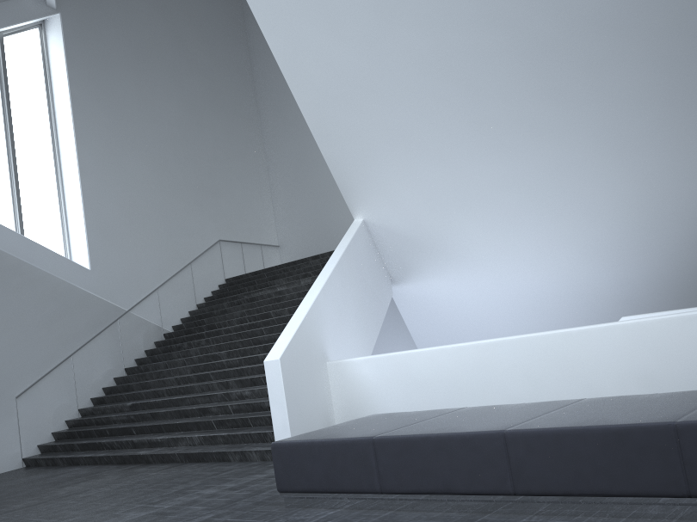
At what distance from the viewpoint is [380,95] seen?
1198 cm

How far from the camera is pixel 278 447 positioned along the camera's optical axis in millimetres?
6640

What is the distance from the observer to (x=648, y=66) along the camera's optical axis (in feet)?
30.7

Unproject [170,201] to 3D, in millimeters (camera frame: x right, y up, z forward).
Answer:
(-4543, 1518, 19370)

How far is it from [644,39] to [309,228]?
1511 cm

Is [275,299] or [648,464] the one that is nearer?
[648,464]

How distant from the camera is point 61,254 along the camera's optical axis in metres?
16.4

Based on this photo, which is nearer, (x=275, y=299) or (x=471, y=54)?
(x=471, y=54)

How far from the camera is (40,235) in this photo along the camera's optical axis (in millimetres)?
15967

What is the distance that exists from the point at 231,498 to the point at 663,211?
24.9 feet

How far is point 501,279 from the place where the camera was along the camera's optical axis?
48.7 ft

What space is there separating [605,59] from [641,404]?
5.48 meters

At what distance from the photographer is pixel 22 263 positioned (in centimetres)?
1461

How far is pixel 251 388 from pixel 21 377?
4910mm

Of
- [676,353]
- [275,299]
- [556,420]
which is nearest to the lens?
[556,420]

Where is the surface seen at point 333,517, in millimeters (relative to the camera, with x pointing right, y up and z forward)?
(-119, -2006, 5996)

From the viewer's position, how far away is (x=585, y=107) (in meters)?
10.3

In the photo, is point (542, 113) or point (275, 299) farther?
point (275, 299)

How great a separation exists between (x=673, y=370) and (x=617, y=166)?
12.4 feet

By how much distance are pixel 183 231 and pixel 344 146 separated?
752cm

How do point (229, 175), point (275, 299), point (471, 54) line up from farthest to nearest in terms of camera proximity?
point (229, 175), point (275, 299), point (471, 54)

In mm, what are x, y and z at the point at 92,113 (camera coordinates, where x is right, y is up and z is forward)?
(-5849, 3362, 17243)

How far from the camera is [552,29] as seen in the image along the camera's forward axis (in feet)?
31.3
